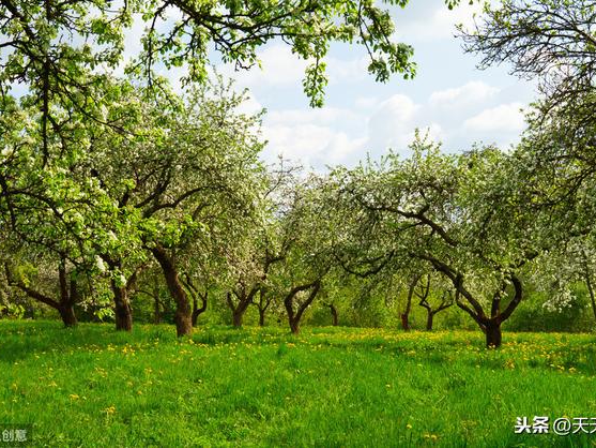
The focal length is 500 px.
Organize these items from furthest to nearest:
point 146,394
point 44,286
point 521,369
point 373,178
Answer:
1. point 44,286
2. point 373,178
3. point 521,369
4. point 146,394

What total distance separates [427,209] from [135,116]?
1356cm

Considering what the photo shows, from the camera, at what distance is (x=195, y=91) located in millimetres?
23005

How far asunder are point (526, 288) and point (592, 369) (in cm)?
4677

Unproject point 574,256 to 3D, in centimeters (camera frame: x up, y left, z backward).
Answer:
(-148, -1248, -2229)

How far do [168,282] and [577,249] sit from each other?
16.6m

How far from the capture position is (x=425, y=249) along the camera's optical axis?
66.6 feet

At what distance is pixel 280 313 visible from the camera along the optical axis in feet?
163

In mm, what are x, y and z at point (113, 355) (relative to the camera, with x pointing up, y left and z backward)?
(-3963, 5557, -15301)

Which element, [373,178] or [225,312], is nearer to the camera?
[373,178]

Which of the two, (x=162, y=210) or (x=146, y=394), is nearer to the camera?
(x=146, y=394)

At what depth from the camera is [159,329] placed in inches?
961

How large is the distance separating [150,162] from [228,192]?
3.20 m

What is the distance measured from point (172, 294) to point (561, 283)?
21953 millimetres

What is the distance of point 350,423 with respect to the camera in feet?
28.3

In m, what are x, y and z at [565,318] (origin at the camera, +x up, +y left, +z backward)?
(-10.05, -28.39, -52.32)

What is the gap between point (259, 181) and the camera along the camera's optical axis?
819 inches

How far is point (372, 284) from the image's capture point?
72.0 ft

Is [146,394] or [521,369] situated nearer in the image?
[146,394]

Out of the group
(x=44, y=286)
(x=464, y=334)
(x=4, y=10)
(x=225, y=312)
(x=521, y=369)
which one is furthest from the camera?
(x=225, y=312)

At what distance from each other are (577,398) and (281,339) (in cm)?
1376

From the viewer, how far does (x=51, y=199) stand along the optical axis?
26.5ft

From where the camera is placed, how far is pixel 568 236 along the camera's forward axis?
1293 cm
